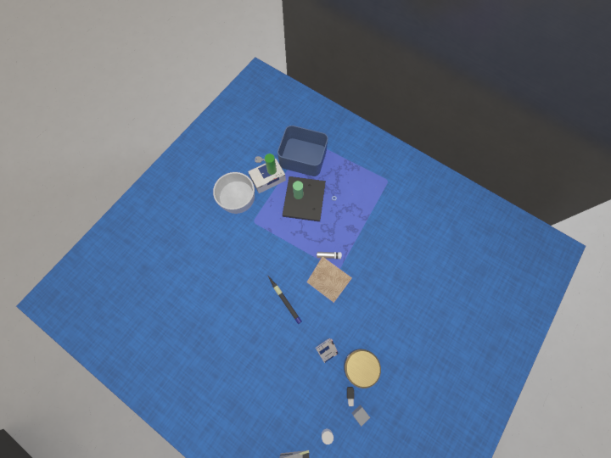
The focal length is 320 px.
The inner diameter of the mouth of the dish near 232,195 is 10 cm.
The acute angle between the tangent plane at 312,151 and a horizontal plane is 0 degrees.
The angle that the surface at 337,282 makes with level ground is 53 degrees.
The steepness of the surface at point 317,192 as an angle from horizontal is 0 degrees.
